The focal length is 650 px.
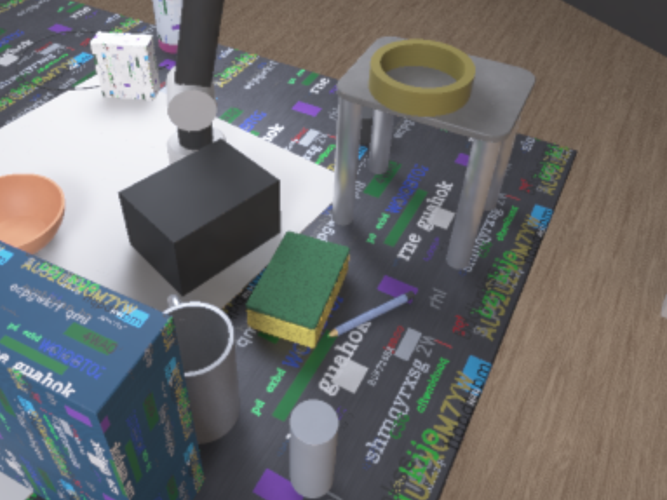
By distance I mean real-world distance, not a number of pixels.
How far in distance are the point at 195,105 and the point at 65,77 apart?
0.33 m

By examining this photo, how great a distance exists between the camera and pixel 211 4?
23.88 inches

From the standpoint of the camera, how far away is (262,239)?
0.67 metres

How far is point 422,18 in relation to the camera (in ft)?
8.89

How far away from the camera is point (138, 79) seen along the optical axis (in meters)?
0.83

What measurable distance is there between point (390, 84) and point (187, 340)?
0.28 m

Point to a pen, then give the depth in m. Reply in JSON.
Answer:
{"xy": [371, 314], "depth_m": 0.621}

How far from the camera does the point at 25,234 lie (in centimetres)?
67.0

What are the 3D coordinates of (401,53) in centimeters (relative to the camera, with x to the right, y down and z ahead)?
(6.4, -18.8, 61.0)

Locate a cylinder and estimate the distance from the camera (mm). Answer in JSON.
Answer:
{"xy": [312, 448], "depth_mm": 454}

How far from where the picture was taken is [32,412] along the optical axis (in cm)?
36.7

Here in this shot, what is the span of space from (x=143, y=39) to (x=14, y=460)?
0.54 m

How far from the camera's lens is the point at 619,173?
2050mm

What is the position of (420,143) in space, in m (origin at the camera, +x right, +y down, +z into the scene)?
(0.108, -0.134, 0.814)

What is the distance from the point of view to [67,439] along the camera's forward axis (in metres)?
0.37
